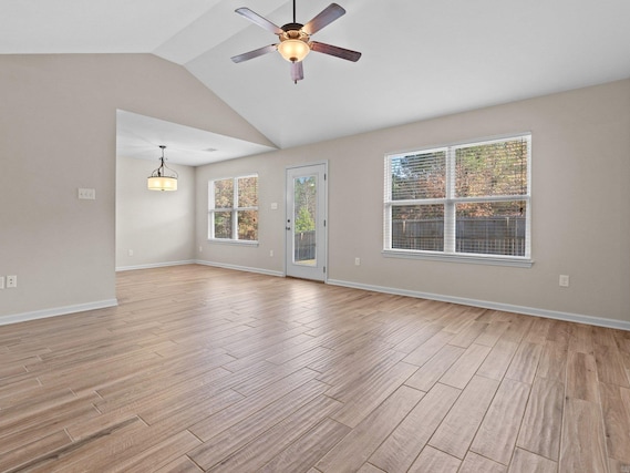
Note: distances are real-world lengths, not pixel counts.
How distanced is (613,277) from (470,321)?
147cm

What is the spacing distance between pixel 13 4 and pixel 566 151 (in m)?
5.26

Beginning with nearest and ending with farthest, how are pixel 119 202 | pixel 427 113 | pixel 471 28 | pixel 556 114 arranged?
pixel 471 28 → pixel 556 114 → pixel 427 113 → pixel 119 202

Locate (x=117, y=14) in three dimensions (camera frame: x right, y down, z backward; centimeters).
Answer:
(-182, -204, -298)

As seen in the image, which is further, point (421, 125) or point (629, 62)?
point (421, 125)

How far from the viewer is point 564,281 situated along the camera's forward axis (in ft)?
12.4

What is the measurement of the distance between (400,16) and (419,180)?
220 cm

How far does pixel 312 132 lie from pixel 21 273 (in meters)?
4.38

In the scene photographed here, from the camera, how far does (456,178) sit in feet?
15.0

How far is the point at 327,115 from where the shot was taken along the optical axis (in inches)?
200

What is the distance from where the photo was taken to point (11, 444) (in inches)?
59.2

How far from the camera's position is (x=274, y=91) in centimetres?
483

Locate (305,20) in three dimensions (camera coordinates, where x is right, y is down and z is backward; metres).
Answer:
(-0.11, -2.27, -3.49)

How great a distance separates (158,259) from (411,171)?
19.7 feet

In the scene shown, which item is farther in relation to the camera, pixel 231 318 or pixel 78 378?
pixel 231 318

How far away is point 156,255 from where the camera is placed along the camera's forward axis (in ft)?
25.1

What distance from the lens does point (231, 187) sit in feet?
25.2

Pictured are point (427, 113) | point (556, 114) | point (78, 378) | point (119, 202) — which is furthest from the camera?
point (119, 202)

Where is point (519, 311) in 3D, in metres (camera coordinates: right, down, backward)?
(2.41, 0.89, -4.04)

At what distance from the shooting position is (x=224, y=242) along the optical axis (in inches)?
303

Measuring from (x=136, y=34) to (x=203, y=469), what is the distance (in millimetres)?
4095

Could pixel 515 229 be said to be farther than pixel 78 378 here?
Yes

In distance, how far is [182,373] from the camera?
227cm
